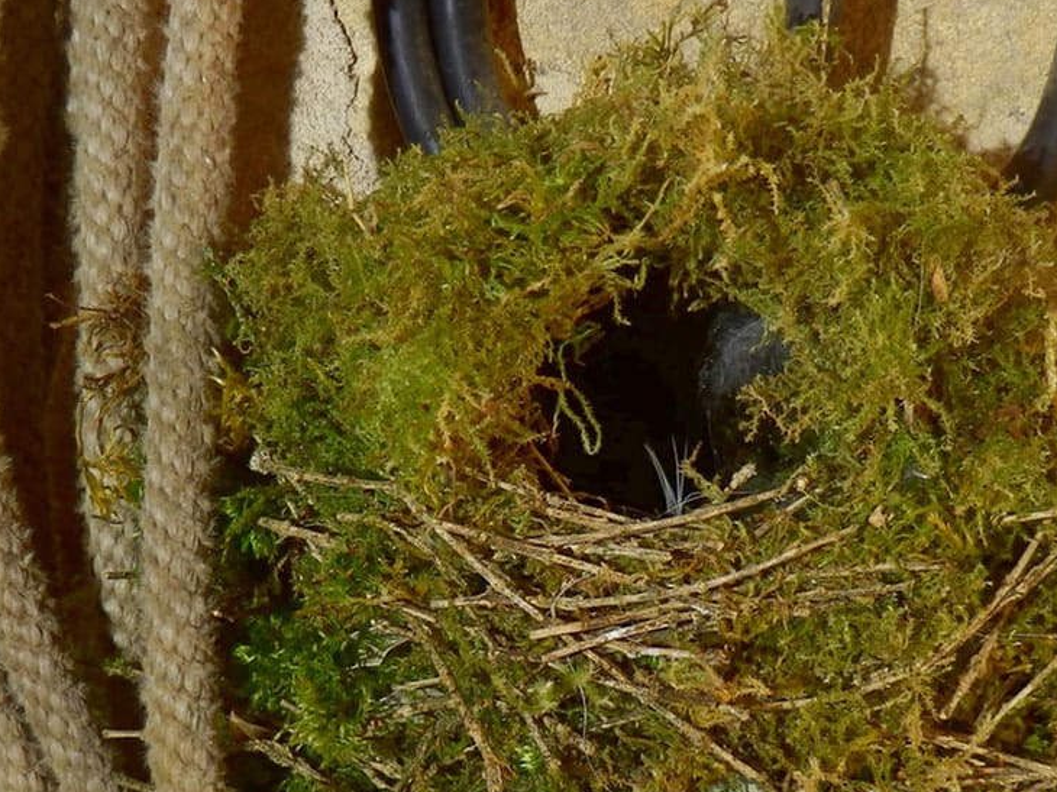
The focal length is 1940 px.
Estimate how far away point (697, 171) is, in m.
0.237
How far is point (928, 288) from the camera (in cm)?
23.8
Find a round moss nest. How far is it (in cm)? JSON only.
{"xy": [750, 700], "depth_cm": 23.7}
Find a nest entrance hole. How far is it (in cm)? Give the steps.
Location: (659, 401)
Opposite edges: (575, 494), (742, 307)
Apparent size = sqrt((742 - 575)**2 + (494 - 307)**2) = 251 px
Physical size ~ 3.6 cm
Distance = focal length * physical size / apparent size = 1940 * 3.6 / 251 = 27.8 cm
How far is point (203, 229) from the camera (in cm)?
26.2
